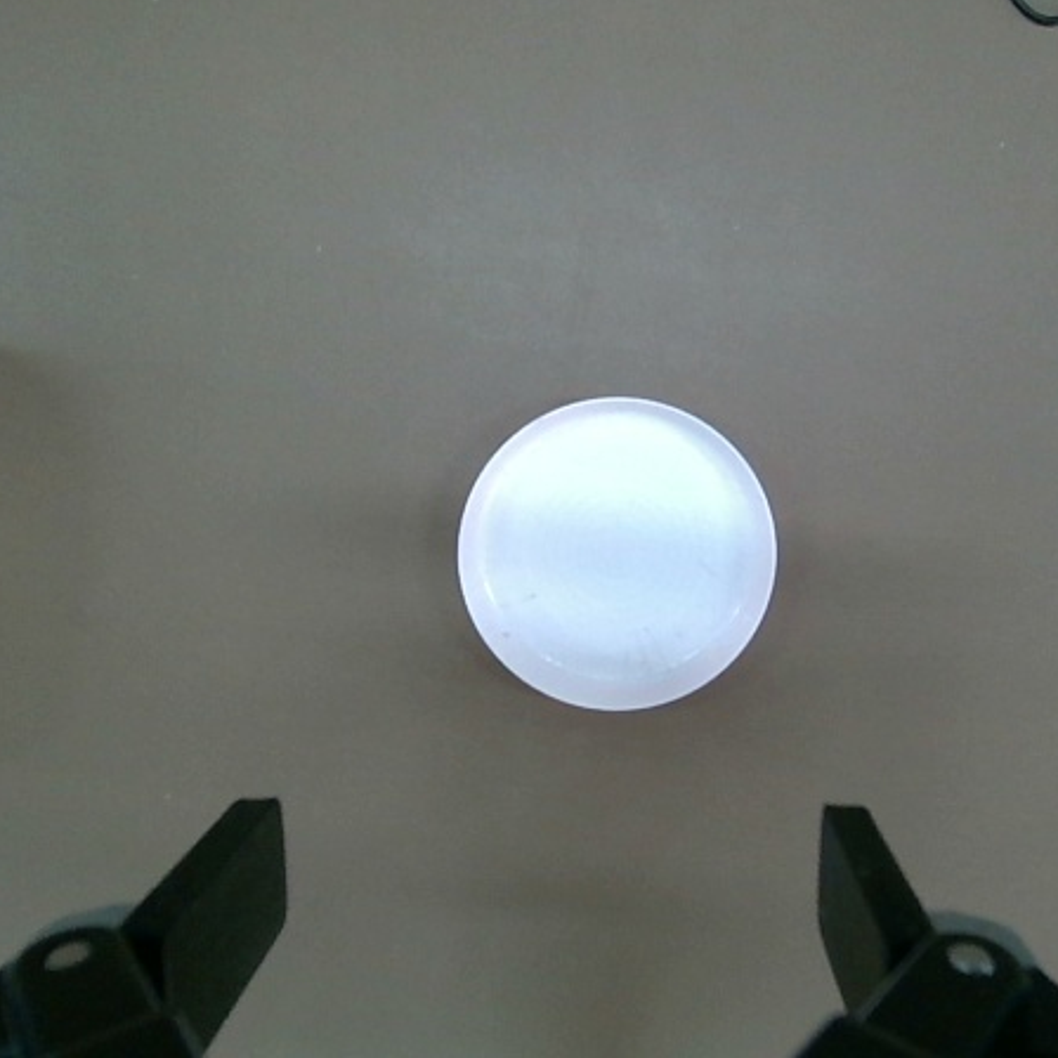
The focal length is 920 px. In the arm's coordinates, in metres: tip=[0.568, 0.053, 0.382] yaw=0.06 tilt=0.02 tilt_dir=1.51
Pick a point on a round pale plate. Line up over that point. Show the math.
Round pale plate: at (619, 525)
Spot straight below the gripper: (596, 531)
Gap right in the image ~ 0.014 m
Gap up in the image ~ 0.003 m
Image right, in the arm's axes = (cos(yaw), sin(yaw)) = (cos(0.06), sin(0.06)) = (0.998, 0.060)
Image up, in the arm's axes = (-sin(yaw), cos(yaw)) = (-0.060, 0.998)
Move = gap right * image right + gap up * image up = 0.014 * (0.998, 0.060) + 0.003 * (-0.060, 0.998) = (0.014, 0.004) m
Goal = tip + move = (0.568, 0.053) + (0.014, 0.004) = (0.582, 0.057) m
Distance to move = sqrt(0.014**2 + 0.004**2) = 0.015 m
Lined up before moving (within 0.02 m)? 0.015 < 0.02, so yes
